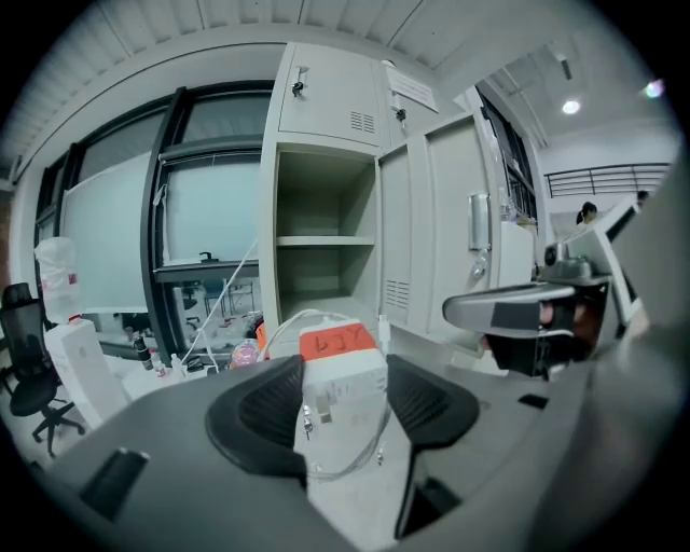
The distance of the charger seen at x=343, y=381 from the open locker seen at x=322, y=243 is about 35 centimeters.
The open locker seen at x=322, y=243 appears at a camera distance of 40 centimeters.
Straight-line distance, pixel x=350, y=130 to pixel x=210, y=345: 169 centimeters.
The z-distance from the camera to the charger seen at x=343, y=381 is 8 centimeters.
